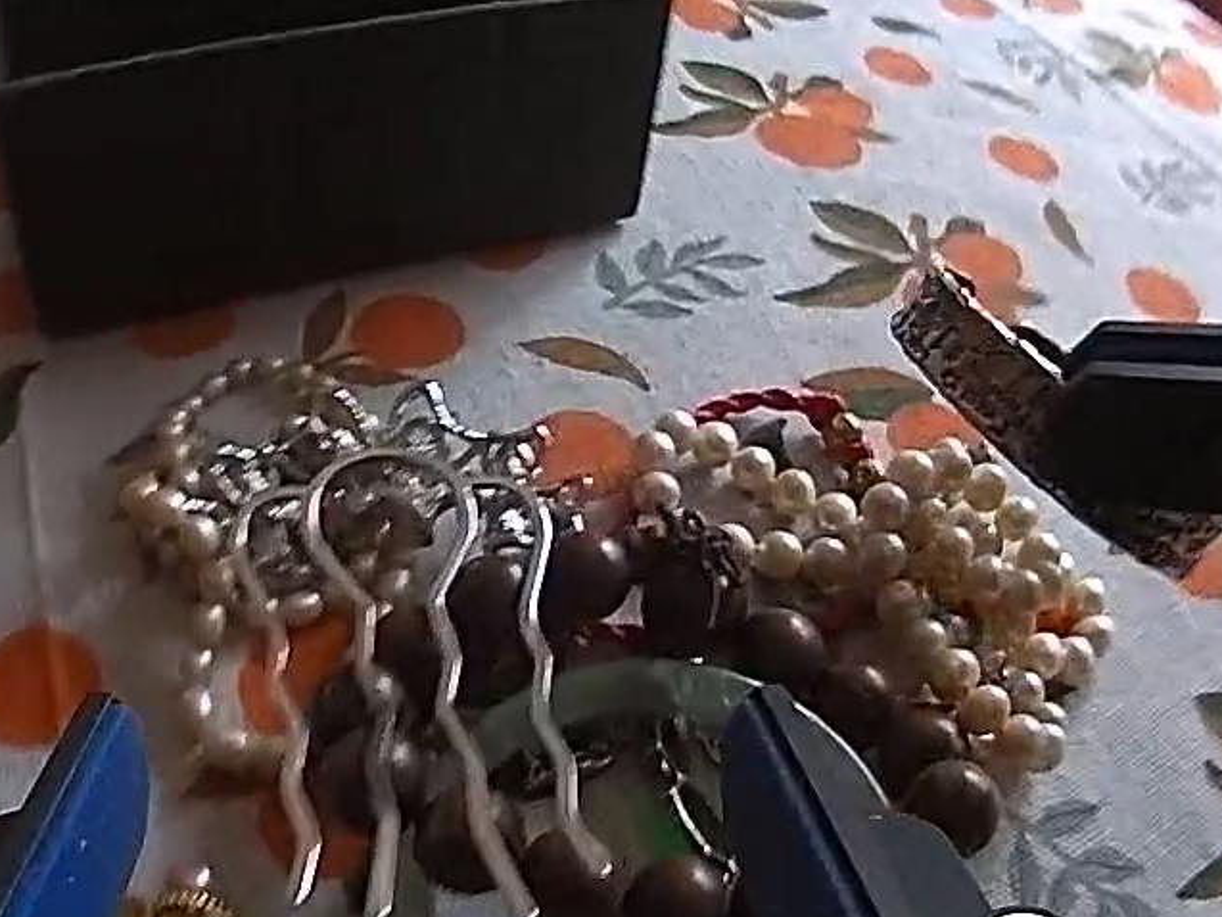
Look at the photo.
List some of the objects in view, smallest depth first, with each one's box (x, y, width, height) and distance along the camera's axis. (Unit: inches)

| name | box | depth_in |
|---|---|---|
| white pearl necklace | [629, 409, 487, 372] | 6.5 |
| white pearl necklace | [117, 357, 263, 416] | 7.2 |

